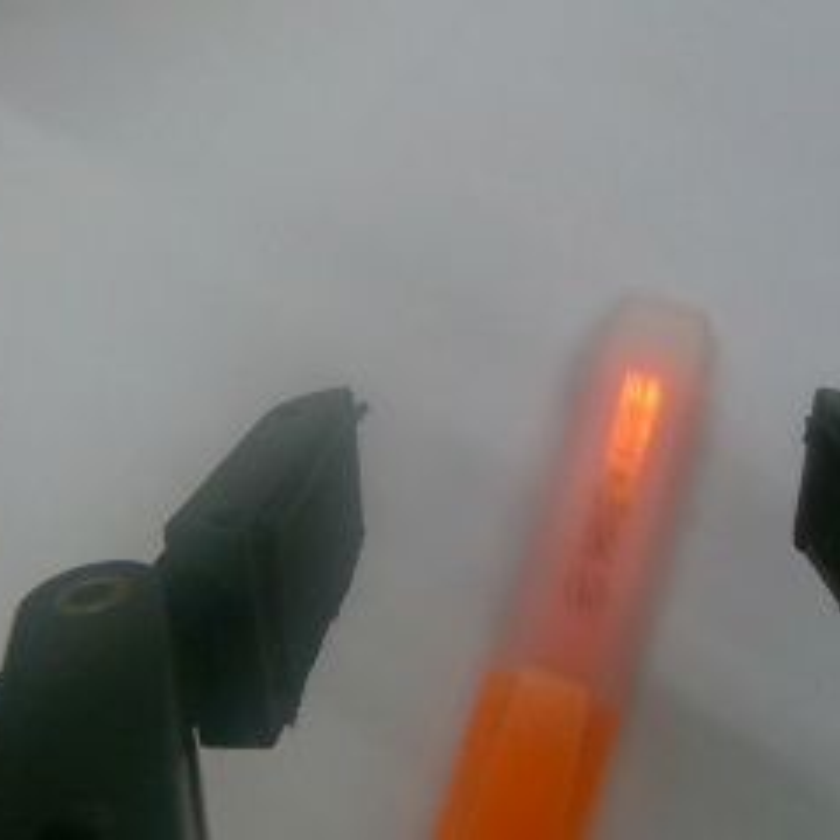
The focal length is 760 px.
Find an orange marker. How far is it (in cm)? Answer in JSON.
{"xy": [551, 701], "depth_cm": 12.5}
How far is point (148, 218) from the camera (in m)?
0.18
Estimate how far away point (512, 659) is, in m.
0.13
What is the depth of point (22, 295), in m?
0.17
